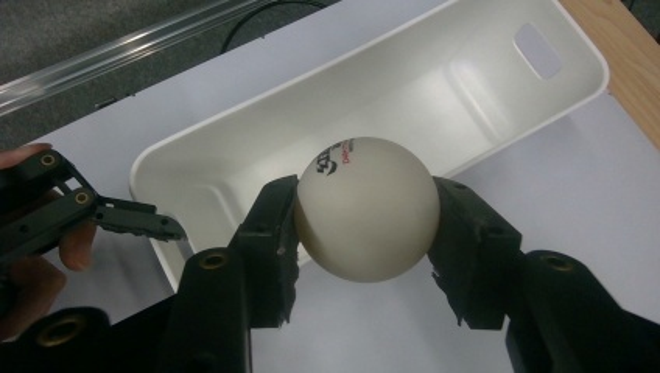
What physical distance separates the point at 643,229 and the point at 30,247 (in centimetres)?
40.5

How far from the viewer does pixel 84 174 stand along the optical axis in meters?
0.284

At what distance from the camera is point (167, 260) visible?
17.2 cm

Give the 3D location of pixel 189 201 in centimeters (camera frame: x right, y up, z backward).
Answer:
(-9.9, -1.1, -23.8)

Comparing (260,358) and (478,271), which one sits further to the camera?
(260,358)

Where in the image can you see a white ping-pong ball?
(366,209)

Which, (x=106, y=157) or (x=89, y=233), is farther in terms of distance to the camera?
(x=106, y=157)

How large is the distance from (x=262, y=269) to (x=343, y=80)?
17.8 cm

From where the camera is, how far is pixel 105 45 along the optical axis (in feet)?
3.436

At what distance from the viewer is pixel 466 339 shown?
25.4cm

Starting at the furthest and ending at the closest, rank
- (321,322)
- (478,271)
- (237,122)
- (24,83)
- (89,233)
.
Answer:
(24,83), (321,322), (237,122), (89,233), (478,271)

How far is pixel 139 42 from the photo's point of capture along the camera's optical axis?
41.70 inches

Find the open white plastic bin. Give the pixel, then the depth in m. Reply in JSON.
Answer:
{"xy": [234, 140], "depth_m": 0.224}

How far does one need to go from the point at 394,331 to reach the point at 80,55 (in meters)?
1.253

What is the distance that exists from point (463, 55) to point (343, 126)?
120mm

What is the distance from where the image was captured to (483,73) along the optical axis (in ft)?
0.939

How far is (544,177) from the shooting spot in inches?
11.12

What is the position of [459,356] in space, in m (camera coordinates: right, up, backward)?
(0.098, -0.128, -0.252)

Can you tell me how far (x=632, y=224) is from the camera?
0.900ft
